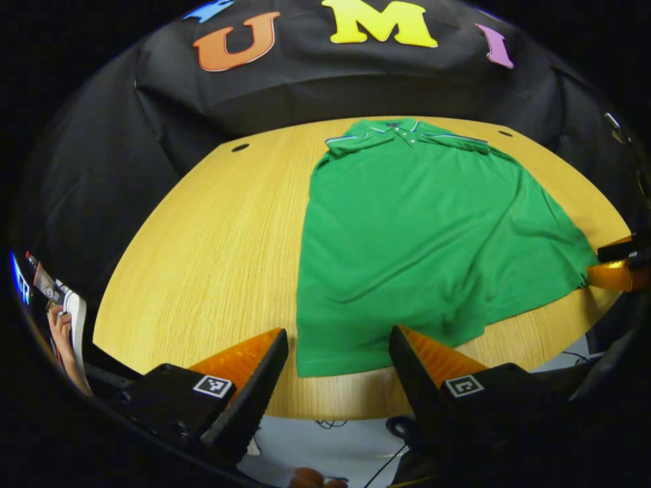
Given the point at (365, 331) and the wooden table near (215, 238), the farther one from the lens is the wooden table near (215, 238).
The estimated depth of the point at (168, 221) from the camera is 12.2 in.
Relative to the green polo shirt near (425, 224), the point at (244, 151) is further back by 11.3 in.
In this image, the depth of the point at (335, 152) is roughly 12.5 in.
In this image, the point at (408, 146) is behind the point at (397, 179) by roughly 3.0 in.
